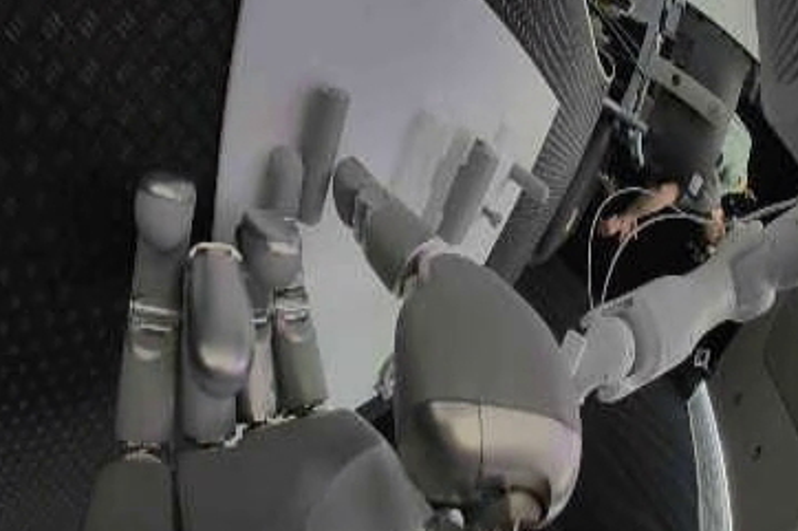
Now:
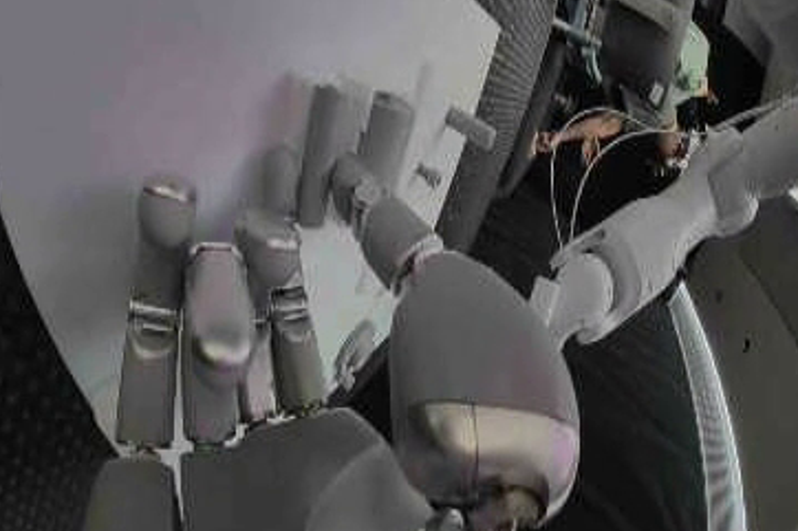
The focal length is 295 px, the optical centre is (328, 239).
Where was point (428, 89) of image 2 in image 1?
[503, 146]
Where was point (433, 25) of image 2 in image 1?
[511, 93]
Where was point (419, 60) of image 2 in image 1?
[498, 119]
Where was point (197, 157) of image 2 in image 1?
[356, 149]
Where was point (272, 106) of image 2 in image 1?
[406, 128]
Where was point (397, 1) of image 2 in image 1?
[492, 70]
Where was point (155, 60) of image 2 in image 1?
[351, 70]
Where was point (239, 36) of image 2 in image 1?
[400, 72]
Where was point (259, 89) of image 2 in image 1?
[402, 113]
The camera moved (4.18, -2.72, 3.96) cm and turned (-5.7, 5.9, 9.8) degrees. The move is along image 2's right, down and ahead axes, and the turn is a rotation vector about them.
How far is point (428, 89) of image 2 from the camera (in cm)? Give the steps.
Same point in image 1: (503, 146)
Lens distortion: too large to triangulate
Estimated depth ~ 20.4 cm
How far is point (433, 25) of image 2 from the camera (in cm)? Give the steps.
Same point in image 1: (511, 93)
Lens distortion: too large to triangulate
Estimated depth ~ 17.6 cm
